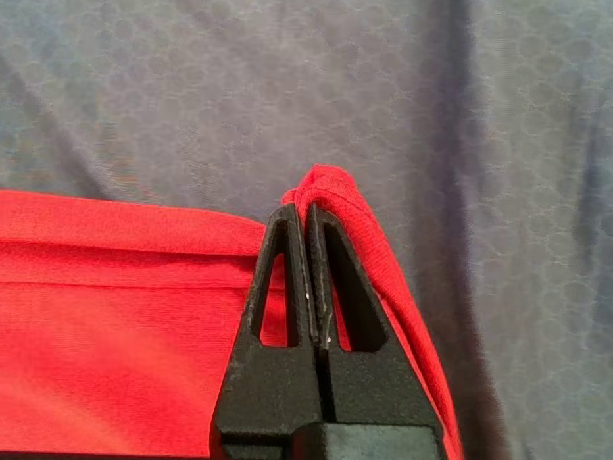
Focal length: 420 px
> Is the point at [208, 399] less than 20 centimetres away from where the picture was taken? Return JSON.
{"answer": true}
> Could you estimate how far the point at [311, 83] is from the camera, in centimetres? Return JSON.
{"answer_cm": 13.8}
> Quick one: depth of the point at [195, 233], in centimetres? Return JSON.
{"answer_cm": 11.6}
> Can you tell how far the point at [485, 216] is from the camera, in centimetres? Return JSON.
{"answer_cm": 13.3}
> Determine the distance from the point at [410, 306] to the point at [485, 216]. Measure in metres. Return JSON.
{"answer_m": 0.037}
